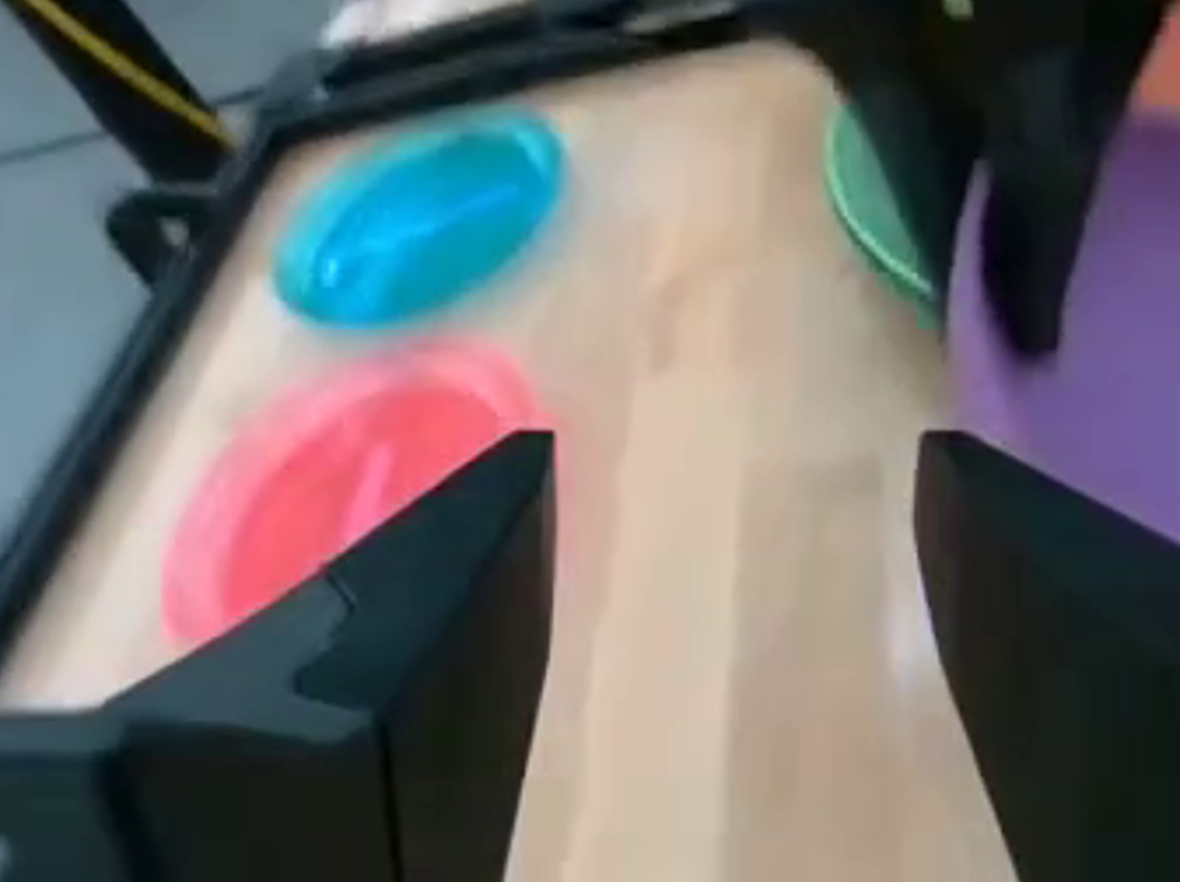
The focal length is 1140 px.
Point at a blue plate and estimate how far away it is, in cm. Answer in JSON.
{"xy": [421, 218], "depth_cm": 56.6}
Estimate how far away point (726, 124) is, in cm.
53.4
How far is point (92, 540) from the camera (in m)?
0.476
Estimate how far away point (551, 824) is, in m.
0.317
